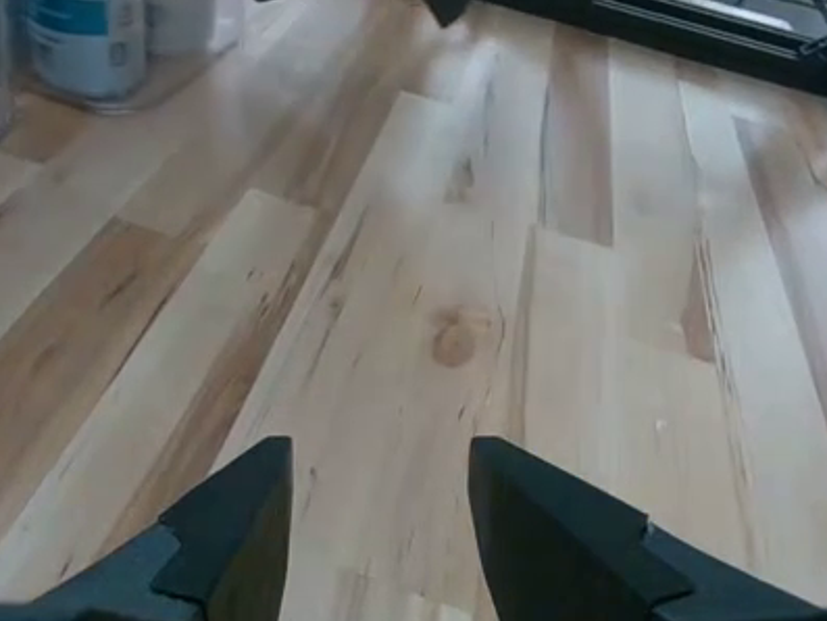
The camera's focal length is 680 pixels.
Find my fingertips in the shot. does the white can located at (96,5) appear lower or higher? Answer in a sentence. The white can located at (96,5) is higher in the shot.
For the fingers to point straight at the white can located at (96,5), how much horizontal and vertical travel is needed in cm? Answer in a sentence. Slide 12.1 cm left and 10.2 cm up.
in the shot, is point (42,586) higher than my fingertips No.
